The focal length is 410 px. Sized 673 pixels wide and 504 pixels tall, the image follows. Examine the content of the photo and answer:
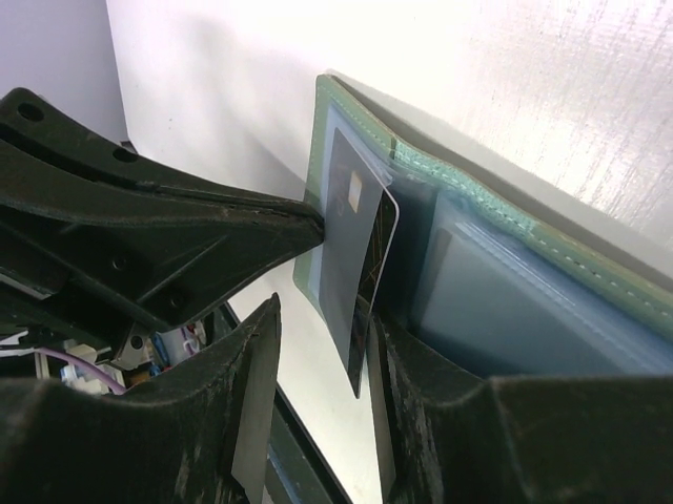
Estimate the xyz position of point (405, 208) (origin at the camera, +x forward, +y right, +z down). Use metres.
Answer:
(0.125, 0.020, -0.014)

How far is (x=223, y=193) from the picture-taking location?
0.16 m

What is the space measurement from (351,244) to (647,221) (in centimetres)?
8.7

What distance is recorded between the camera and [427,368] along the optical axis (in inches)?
3.33

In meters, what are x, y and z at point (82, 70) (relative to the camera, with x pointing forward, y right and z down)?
(0.548, -0.345, -0.247)

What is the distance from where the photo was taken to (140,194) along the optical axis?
0.487ft

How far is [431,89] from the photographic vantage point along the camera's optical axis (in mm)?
113

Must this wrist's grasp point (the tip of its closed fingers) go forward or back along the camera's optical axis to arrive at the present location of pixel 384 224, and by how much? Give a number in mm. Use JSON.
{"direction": "back", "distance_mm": 25}

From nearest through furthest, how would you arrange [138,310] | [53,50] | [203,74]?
[138,310]
[203,74]
[53,50]

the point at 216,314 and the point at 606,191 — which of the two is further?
the point at 216,314

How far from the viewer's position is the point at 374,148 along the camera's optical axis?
129mm

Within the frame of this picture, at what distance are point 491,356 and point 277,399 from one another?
0.24 metres

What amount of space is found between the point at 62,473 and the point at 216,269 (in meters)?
0.14

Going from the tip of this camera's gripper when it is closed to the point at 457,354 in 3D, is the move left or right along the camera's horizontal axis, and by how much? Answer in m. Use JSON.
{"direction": "right", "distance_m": 0.041}

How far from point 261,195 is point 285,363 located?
0.439 feet

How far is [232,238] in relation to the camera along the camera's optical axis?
6.29 inches

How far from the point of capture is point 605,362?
0.273 ft

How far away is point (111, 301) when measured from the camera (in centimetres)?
16.7

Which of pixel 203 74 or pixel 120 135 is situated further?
pixel 120 135

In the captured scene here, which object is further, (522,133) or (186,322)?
(186,322)

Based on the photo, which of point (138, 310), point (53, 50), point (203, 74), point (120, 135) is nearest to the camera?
point (138, 310)

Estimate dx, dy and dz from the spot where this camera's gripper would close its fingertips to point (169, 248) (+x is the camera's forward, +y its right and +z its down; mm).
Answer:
(12, -60, -22)

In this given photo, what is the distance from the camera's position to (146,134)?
46.2cm

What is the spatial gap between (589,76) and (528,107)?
14 mm

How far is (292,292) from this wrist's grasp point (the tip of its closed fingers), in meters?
0.08

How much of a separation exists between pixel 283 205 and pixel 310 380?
0.12 meters

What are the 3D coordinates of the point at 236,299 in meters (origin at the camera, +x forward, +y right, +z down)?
(0.319, -0.080, 0.035)
